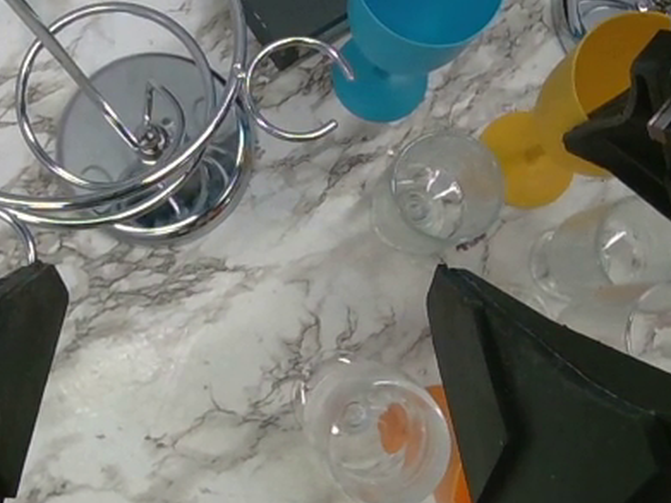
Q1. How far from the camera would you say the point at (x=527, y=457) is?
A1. Approximately 3.9 inches.

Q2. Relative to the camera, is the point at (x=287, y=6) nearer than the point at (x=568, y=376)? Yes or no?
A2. No.

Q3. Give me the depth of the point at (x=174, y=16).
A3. Approximately 20.1 inches.

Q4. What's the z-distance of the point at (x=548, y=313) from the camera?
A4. Approximately 20.4 inches.

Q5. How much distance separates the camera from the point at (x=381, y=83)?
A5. Approximately 18.9 inches.

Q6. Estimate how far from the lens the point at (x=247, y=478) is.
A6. Approximately 19.0 inches.

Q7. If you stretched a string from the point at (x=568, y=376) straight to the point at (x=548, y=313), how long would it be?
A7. Approximately 17.7 inches.

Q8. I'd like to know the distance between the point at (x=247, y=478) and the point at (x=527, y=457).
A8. Approximately 16.3 inches.

